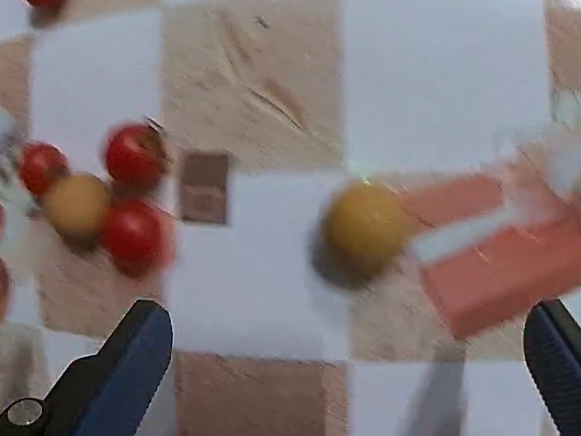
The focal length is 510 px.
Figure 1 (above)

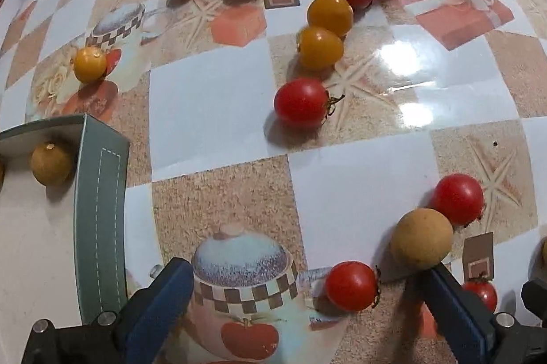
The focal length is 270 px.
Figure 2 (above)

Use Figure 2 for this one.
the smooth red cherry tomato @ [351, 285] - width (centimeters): 2
